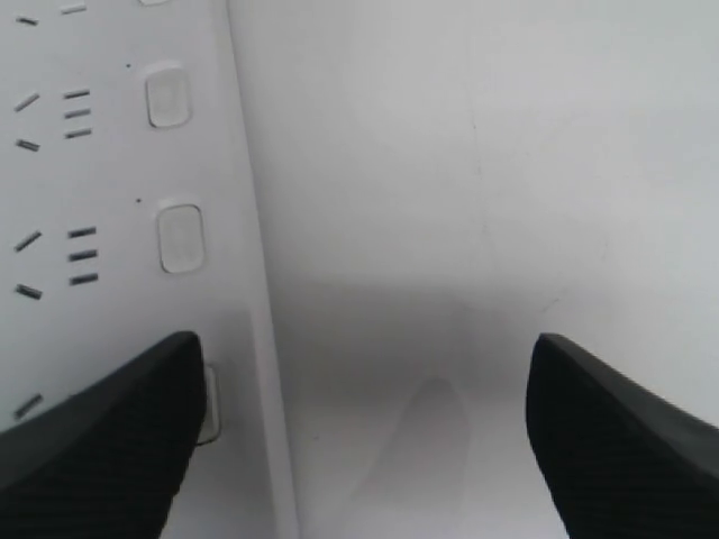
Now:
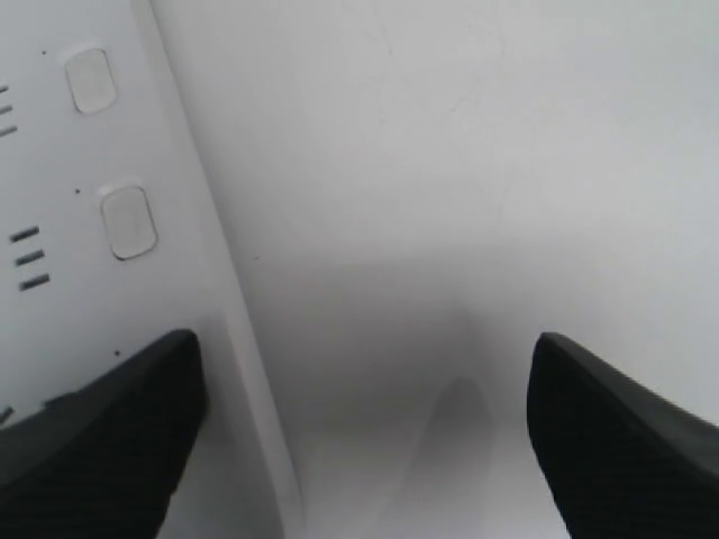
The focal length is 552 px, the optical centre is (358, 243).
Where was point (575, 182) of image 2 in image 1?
hidden
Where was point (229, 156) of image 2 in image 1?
[299, 338]
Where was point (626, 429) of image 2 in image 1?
on the gripper
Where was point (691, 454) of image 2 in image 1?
on the gripper
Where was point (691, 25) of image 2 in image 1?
out of view
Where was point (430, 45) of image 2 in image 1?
[507, 261]
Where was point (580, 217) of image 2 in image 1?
hidden
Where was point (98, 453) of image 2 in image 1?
on the gripper
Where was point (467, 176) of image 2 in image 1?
hidden
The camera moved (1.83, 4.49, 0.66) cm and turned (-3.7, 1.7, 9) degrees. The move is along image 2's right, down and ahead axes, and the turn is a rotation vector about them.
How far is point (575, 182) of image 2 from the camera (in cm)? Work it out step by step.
In image 1: hidden, so can't triangulate
Depth by eye ≈ 15.0 cm
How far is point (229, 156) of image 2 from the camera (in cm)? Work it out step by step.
In image 1: (299, 338)
Lens distortion: small
With the camera's turn undone = (299, 338) rotated by (3.7, -1.7, -9) degrees = (296, 311)
Shift in y = 311 - 156 = 155 px
Pixels from centre = 311 - 243 = 68 px
Depth = (focal length · move down - pixels from centre · move ahead) / shift = (552 · 4.49 - 68 · 0.66) / 155 = (2478.48 - 44.88) / 155 = 2433.6 / 155 = 15.7 cm
